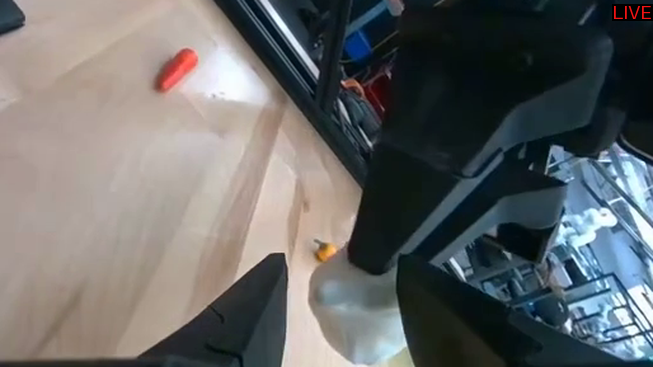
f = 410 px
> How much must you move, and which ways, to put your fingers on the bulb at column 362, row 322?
right: 0.6 cm; down: 1.5 cm; back: 0.1 cm
